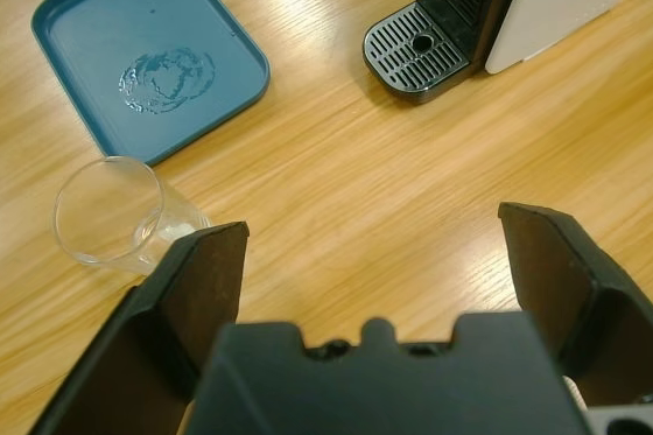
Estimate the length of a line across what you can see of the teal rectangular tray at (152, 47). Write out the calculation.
Real size ≈ 17.2 cm
Opposite edges: (71, 100), (224, 6)
Apparent size = √((224 - 71)² + (100 - 6)²) = 180 px
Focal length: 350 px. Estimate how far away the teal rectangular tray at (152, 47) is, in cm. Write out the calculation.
Depth = focal length · real size / apparent size = 350 · 17.2 / 180 = 33.4 cm
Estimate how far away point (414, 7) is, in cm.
32.4
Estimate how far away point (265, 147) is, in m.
0.32
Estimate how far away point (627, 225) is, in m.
0.30
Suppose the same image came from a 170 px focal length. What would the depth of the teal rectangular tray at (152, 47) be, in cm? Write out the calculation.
Depth = focal length · real size / apparent size = 170 · 17.2 / 180 = 16.2 cm
